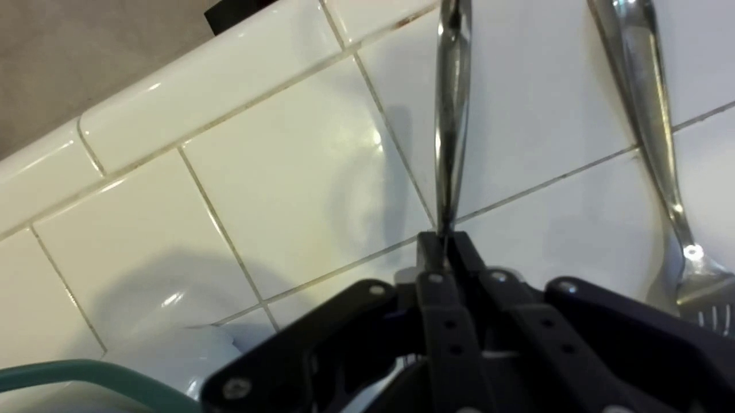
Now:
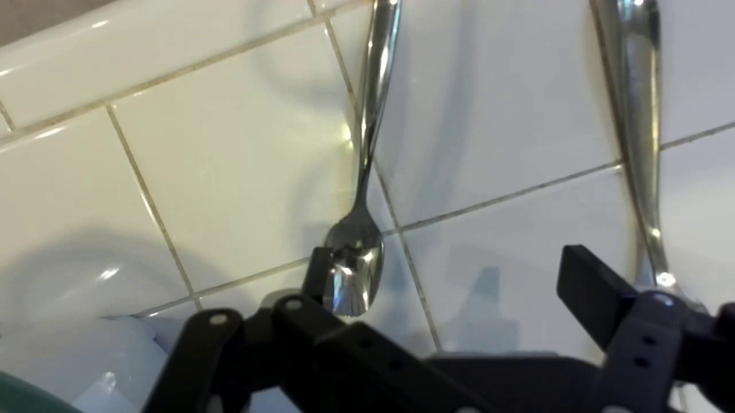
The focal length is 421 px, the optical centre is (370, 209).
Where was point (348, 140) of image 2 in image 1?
[382, 154]
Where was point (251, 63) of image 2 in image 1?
[293, 97]
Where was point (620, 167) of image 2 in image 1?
[636, 151]
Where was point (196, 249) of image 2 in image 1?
[260, 262]
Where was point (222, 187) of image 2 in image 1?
[278, 206]
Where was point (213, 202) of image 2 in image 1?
[272, 219]
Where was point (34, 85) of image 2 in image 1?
[119, 137]
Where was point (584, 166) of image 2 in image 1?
[602, 153]
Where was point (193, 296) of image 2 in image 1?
[262, 303]
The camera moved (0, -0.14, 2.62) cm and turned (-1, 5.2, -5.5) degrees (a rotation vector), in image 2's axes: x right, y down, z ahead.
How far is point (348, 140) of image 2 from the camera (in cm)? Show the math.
Same point in image 1: (382, 154)
Lens distortion: small
Without the rotation = (382, 154) rotated by (1, -5.2, 5.5) degrees = (349, 146)
Shift in y = 146 − 140 = 6 px, too small to triangulate
Estimated depth ≈ 20.1 cm
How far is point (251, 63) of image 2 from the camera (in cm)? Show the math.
Same point in image 1: (293, 97)
Lens distortion: small
Without the rotation = (293, 97) rotated by (1, -5.2, 5.5) degrees = (264, 78)
Shift in y = 78 − 63 = 15 px
Pixels from centre = 78 − 209 = -131 px
Depth = (focal length × move down − pixels from centre × move ahead) / shift = (421 × (-0.14) − (-131) × 2.62) / 15 = (-58.94 − (-343.22)) / 15 = 284.28 / 15 = 19.0 cm
